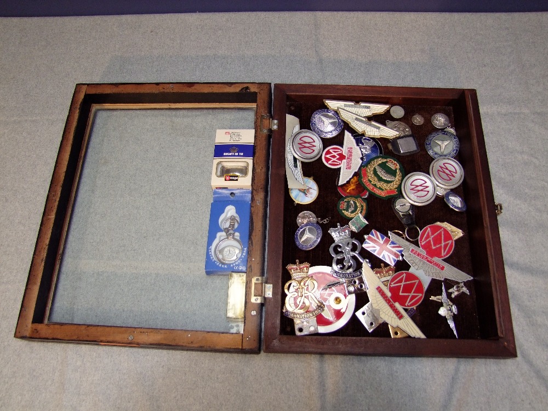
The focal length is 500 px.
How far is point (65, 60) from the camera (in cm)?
92.0
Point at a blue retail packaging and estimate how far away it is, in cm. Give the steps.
Pixel: (228, 231)
Edge pixels: (223, 274), (233, 189)
Span in the image = √((233 − 223)² + (274 − 189)²) = 86 px
Physical span ≈ 12.3 cm
Distance from the camera = focal length × physical span ÷ span in the image = 500 × 12.3 ÷ 86 = 71.5 cm
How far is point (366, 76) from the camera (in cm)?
87.9
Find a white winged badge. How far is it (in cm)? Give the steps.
Pixel: (428, 262)
Edge pixels: (388, 234), (466, 280)
Span in the image = √((466 − 388)² + (280 − 234)²) = 91 px
Physical span ≈ 12.6 cm
Distance from the camera = focal length × physical span ÷ span in the image = 500 × 12.6 ÷ 91 = 69.2 cm
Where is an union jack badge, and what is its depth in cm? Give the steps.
Pixel: (383, 247)
Edge pixels: (364, 235), (400, 258)
Span in the image = √((400 − 364)² + (258 − 235)²) = 43 px
Physical span ≈ 6.1 cm
Distance from the camera = focal length × physical span ÷ span in the image = 500 × 6.1 ÷ 43 = 70.9 cm
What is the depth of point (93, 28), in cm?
94.3
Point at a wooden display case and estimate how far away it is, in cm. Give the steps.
Pixel: (280, 244)
Edge pixels: (46, 213), (498, 237)
Span in the image = √((498 − 46)² + (237 − 213)²) = 453 px
Physical span ≈ 64.2 cm
Distance from the camera = focal length × physical span ÷ span in the image = 500 × 64.2 ÷ 453 = 70.9 cm
